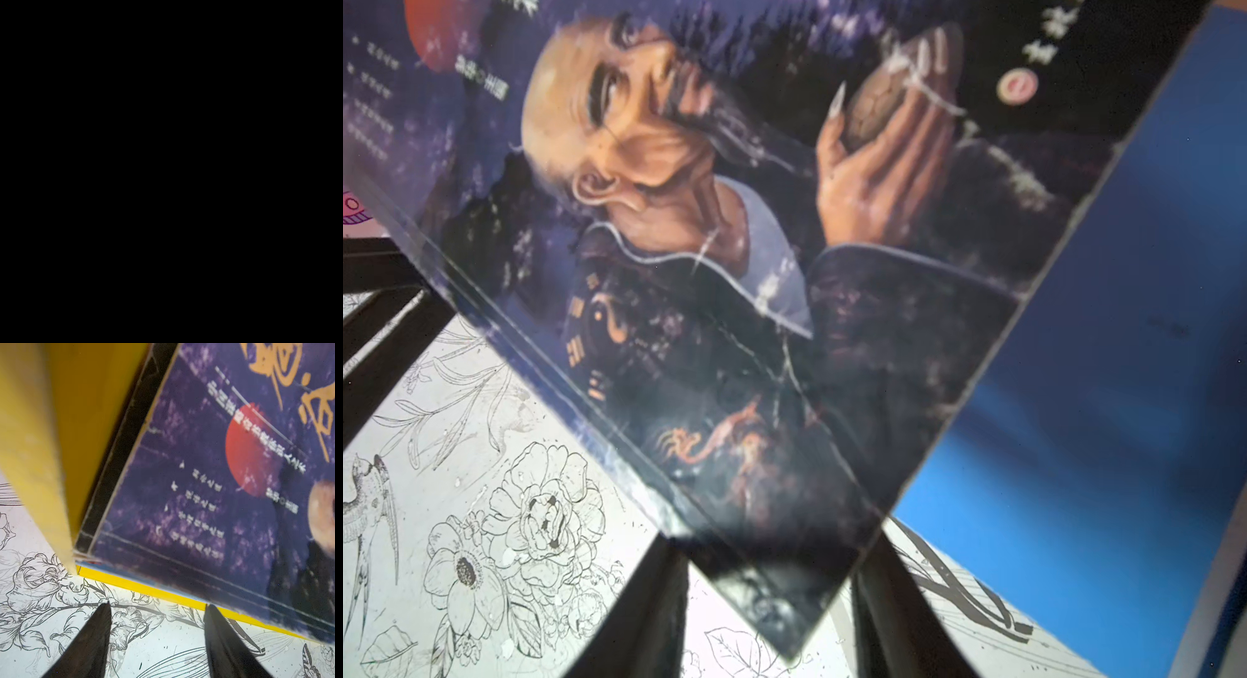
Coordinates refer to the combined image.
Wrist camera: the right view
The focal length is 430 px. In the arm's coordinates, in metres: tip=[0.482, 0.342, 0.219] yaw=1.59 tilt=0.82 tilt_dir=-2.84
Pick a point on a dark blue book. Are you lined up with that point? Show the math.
Dark blue book: at (695, 217)
Where the gripper would land, going straight down: (761, 533)
Error right in the image ≈ -0.001 m
Error up in the image ≈ 0.054 m
Image right, in the arm's axes = (cos(yaw), sin(yaw)) = (cos(1.59), sin(1.59)) = (-0.019, 1.000)
Image up, in the arm's axes = (-sin(yaw), cos(yaw)) = (-1.000, -0.019)
Move = error right * image right + error up * image up = -0.001 * (-0.019, 1.000) + 0.054 * (-1.000, -0.019) = (-0.054, -0.002) m
Target = tip + move = (0.482, 0.342) + (-0.054, -0.002) = (0.428, 0.340) m
Length of the move = sqrt((-0.054)^2 + (-0.002)^2) = 0.054 m
Lined up (within 0.02 m)? 0.054 >= 0.02, so no
